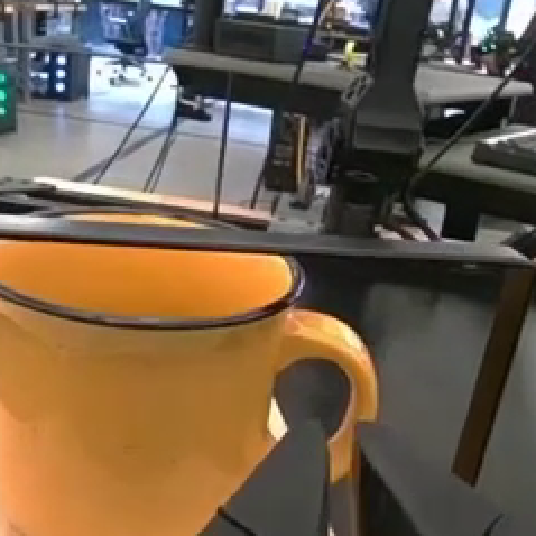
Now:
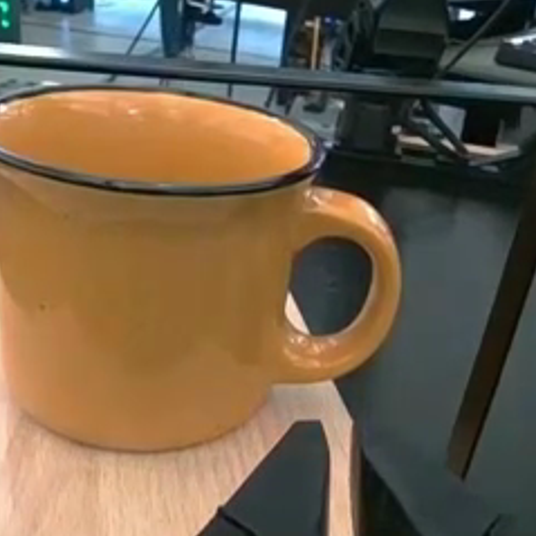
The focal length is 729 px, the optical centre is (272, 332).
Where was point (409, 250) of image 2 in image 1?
[389, 350]
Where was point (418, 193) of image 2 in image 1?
[400, 288]
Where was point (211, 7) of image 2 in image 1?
[202, 105]
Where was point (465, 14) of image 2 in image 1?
[448, 112]
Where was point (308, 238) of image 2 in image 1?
[289, 360]
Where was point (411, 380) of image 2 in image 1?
hidden
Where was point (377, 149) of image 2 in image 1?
[361, 244]
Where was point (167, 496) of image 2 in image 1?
out of view
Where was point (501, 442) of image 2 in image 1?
out of view
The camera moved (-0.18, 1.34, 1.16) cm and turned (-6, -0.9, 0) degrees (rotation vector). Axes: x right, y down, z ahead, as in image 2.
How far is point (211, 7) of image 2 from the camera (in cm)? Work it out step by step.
In image 1: (202, 105)
Lens distortion: small
Without the rotation = (202, 105) rotated by (6, 0.9, 0) degrees = (211, 19)
Disparity in y = 19 − 7 = 12 px
Pixels from centre = 19 − 332 = -313 px
Depth = (focal length × move down − pixels from centre × move ahead) ÷ disparity = (729 × 1.34 − (-313) × 1.16) ÷ 12 = (976.86 − (-363.08)) ÷ 12 = 1339.94 ÷ 12 = 111.7 cm
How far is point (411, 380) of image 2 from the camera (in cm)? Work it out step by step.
In image 1: hidden, so can't triangulate
Depth by eye ≈ 37.5 cm
